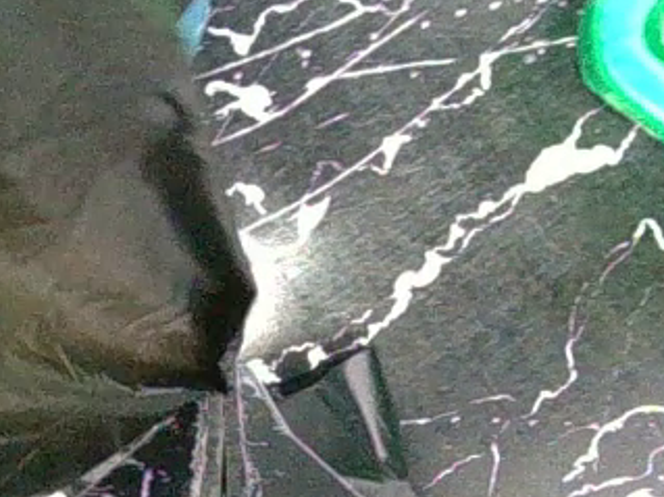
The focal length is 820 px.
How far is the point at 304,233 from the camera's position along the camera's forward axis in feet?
0.869

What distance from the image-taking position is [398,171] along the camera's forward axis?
264 millimetres

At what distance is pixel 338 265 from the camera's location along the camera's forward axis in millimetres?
266

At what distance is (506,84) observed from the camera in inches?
10.35

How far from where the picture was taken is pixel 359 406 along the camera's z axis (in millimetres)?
261

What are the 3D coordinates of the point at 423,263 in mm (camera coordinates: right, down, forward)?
(28, 5, 266)

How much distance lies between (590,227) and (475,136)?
1.81 inches

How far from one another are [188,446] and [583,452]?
196 millimetres

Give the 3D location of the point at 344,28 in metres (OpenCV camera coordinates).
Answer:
(0.003, -0.069, 0.261)

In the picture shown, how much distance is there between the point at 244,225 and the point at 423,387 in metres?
0.078

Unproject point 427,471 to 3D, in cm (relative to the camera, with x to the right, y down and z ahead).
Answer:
(3.1, 7.3, 27.1)

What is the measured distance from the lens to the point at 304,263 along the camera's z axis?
265mm

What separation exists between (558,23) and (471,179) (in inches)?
2.13

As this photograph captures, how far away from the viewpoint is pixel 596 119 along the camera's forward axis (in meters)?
0.264

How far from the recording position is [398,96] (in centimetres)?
26.3

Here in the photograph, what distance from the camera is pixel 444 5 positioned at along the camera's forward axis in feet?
0.856

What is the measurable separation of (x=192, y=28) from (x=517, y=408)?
160mm

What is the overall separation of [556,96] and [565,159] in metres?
0.019
